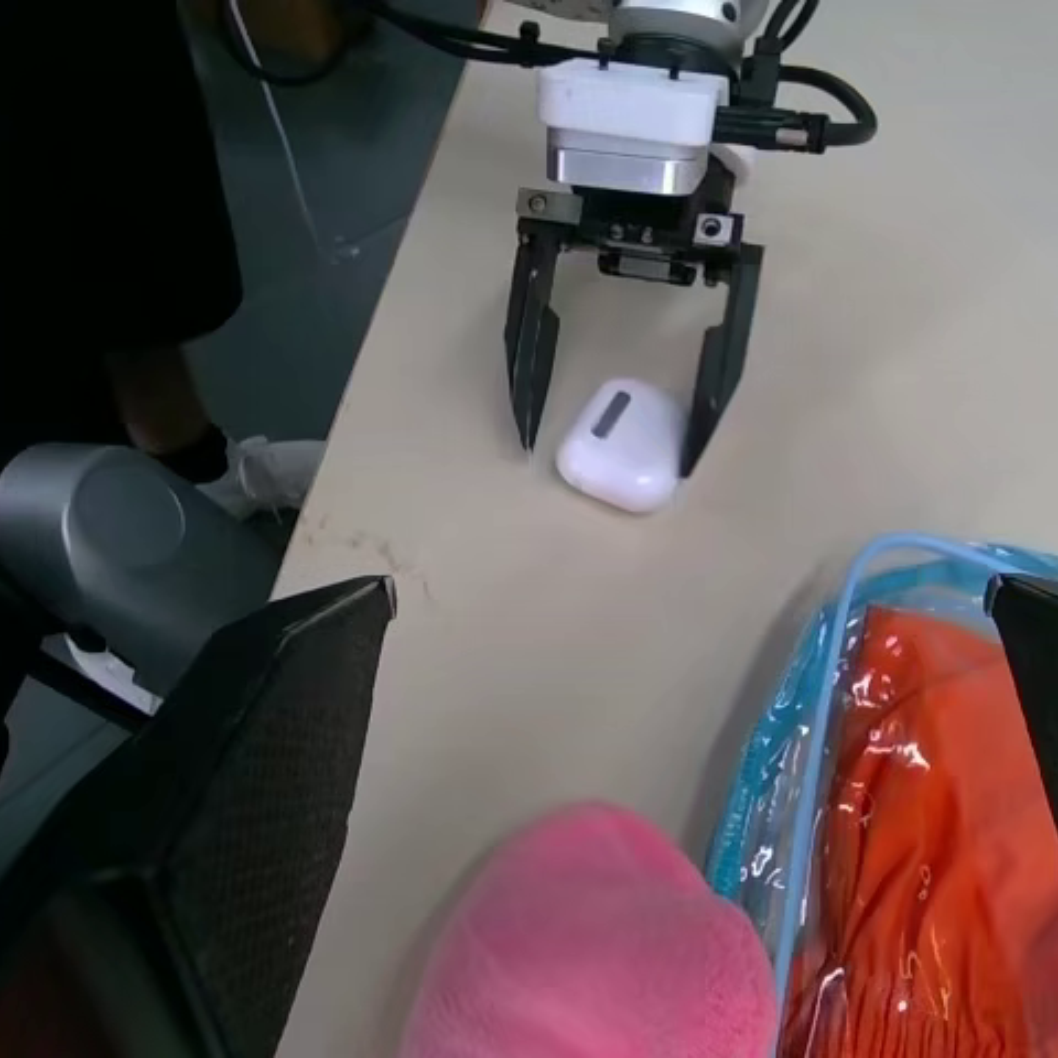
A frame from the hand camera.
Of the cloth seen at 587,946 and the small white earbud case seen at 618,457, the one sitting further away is the small white earbud case.
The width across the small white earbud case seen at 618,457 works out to 4 cm.
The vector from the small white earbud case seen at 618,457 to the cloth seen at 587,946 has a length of 17 cm.
